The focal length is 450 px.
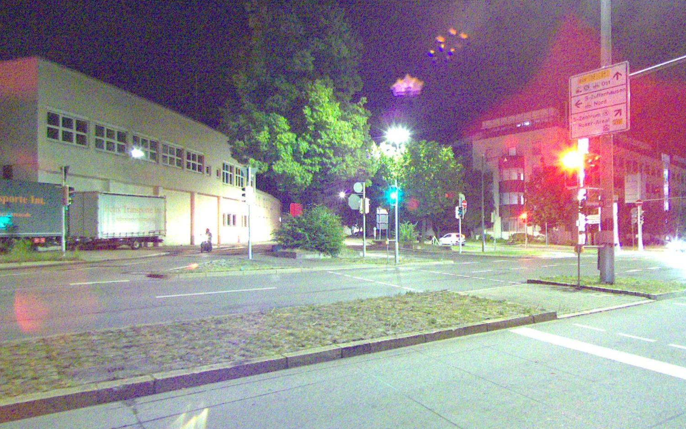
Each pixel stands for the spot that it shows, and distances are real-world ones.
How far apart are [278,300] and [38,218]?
70.8ft

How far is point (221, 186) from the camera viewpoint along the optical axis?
161 ft

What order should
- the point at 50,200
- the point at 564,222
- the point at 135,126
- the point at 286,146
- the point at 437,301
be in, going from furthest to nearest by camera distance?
1. the point at 564,222
2. the point at 135,126
3. the point at 50,200
4. the point at 286,146
5. the point at 437,301

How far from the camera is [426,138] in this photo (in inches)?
1617

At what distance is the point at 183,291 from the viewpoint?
32.3ft

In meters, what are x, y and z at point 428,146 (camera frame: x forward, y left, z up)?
(40.26, -7.49, 5.72)

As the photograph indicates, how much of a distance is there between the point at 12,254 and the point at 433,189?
31.5 meters

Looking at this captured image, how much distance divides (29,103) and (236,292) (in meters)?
25.6

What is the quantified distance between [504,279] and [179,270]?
9.77 metres

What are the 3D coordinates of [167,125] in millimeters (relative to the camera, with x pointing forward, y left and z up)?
(39096, 15510, 7511)

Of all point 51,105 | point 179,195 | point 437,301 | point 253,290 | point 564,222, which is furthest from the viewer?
point 564,222

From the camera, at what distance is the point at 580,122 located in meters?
13.1

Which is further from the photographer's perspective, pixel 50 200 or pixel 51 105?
pixel 51 105

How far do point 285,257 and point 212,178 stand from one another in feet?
91.0

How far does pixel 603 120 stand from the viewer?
41.6 feet

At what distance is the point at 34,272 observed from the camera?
42.3 ft

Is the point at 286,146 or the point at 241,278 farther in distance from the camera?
the point at 286,146

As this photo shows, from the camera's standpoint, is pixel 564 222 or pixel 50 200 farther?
pixel 564 222

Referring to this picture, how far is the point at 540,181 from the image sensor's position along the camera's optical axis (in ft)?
206

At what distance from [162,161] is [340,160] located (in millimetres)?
21627

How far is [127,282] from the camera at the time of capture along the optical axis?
11.0 metres

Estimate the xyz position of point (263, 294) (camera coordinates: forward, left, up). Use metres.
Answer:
(9.61, 1.74, -1.66)

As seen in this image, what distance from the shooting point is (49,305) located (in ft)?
25.4
